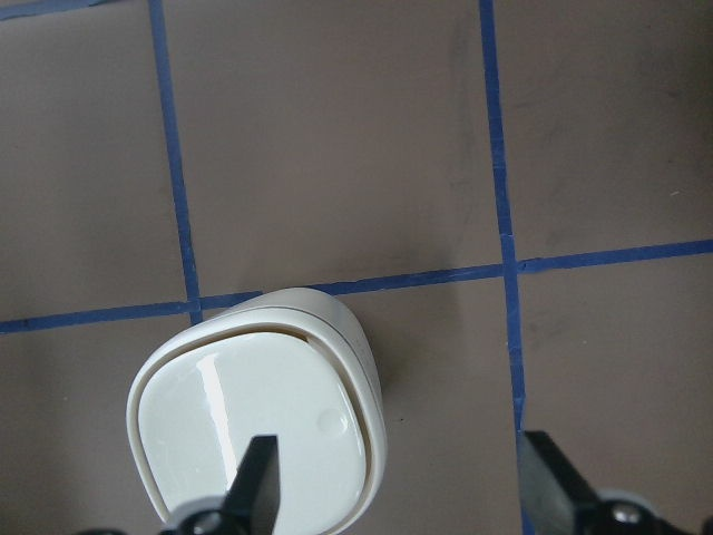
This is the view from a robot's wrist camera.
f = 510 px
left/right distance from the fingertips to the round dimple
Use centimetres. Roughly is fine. 3 centimetres left
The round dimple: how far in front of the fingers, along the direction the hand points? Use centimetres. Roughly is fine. 10 centimetres
